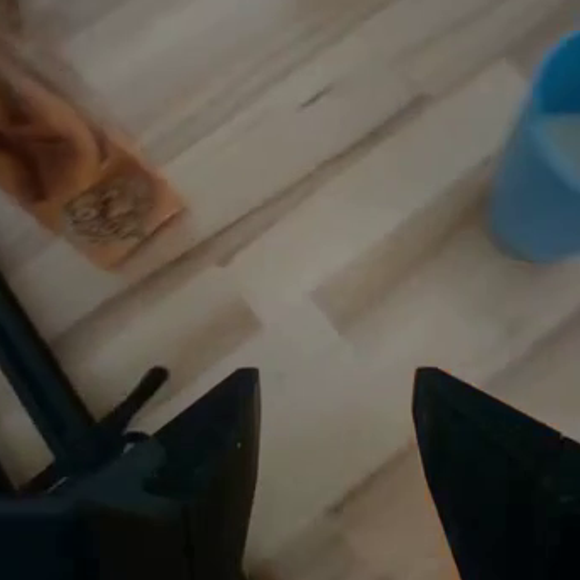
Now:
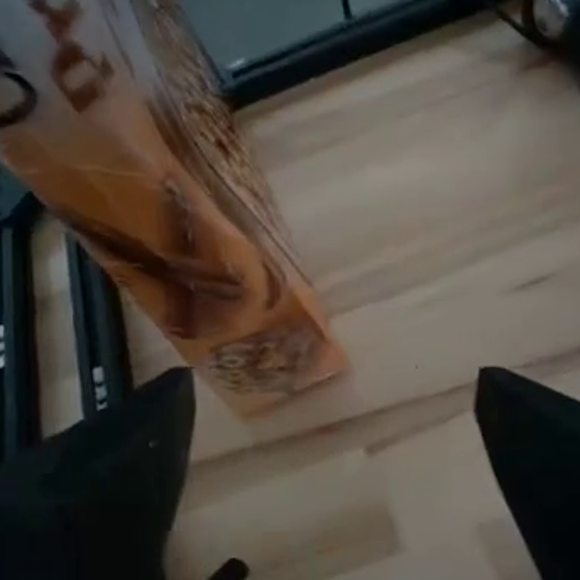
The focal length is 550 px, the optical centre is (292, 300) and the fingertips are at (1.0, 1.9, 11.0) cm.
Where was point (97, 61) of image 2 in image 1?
out of view
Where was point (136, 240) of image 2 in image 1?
out of view
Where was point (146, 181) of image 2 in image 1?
out of view
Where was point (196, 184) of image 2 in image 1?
[7, 61]
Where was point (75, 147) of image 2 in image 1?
out of view
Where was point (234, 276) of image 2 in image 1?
[64, 135]
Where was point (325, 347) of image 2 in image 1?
[160, 186]
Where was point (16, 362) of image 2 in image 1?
out of view
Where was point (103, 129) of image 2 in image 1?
out of view
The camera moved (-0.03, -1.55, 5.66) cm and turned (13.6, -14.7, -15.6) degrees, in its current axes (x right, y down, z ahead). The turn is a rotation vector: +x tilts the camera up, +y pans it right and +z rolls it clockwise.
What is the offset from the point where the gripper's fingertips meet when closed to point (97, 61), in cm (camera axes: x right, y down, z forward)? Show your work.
In image 1: out of view, so can't triangulate
Depth by eye ≈ 9.5 cm
Right of the camera = (x - centre x) · depth / focal length = (97 - 292) · 9.5 / 550 = -3.4 cm
Down from the camera = (y - centre y) · depth / focal length = (61 - 300) · 9.5 / 550 = -4.1 cm
Offset = (right, down, depth) - fingertips = (-3.4, -4.1, 9.5) - (1.0, 1.9, 11.0) = (-4.4, -6.0, -1.5) cm
If I closed now, would that point be between the fingertips? no
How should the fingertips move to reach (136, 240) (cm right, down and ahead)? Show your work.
In image 1: out of view, so can't triangulate
Depth by eye ≈ 12.7 cm
Right of the camera = (x - centre x) · depth / focal length = (136 - 292) · 12.7 / 550 = -3.6 cm
Down from the camera = (y - centre y) · depth / focal length = (240 - 300) · 12.7 / 550 = -1.4 cm
Offset = (right, down, depth) - fingertips = (-3.6, -1.4, 12.7) - (1.0, 1.9, 11.0) = (-4.6, -3.3, 1.7) cm
If I closed now, would that point be between the fingertips? no
